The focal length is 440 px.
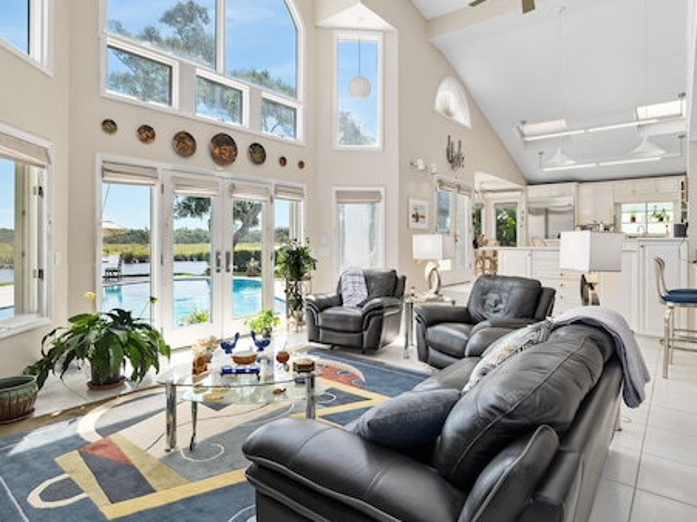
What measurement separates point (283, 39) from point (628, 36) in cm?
511

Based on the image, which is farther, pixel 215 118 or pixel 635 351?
pixel 215 118

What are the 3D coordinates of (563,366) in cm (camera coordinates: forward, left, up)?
(141, -69, -34)

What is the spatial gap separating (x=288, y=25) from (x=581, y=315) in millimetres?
5972

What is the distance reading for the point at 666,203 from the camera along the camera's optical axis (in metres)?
9.85

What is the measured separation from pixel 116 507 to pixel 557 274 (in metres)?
5.75

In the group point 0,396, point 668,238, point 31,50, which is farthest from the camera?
point 668,238

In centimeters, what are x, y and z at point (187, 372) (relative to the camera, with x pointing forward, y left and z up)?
(281, 102, -71)

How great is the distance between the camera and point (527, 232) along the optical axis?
11000 mm

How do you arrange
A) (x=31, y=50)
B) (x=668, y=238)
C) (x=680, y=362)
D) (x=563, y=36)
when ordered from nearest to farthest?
(x=31, y=50) < (x=680, y=362) < (x=668, y=238) < (x=563, y=36)

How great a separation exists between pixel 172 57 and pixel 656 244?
6.06m

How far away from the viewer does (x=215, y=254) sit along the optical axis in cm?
541

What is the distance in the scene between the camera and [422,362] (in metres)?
4.07

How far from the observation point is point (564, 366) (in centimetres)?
142

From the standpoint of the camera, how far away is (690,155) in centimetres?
508

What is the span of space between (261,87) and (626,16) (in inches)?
208

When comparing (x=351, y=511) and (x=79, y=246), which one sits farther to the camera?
(x=79, y=246)

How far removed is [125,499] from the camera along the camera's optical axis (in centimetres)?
211

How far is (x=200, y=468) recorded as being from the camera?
2404 millimetres

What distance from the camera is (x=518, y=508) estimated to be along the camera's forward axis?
1.00 meters

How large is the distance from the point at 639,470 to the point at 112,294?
4621mm

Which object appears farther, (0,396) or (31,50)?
(31,50)

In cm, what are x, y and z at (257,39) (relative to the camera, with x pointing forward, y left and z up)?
(593, 123, 298)
